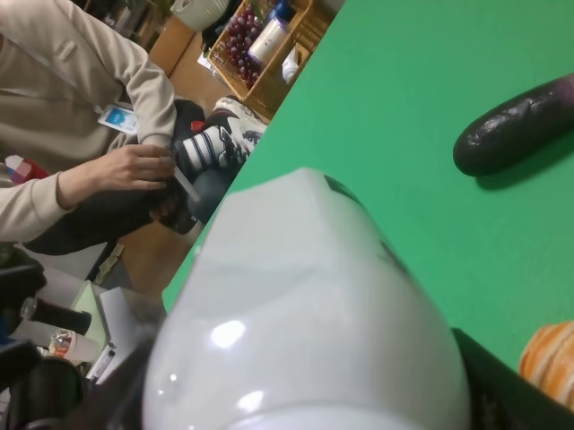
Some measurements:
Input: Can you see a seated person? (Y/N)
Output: Y
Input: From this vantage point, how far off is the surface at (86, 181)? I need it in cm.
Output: approx. 89.3 centimeters
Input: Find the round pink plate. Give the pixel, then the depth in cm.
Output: not found
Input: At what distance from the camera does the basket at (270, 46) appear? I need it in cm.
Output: approx. 116.8 centimeters
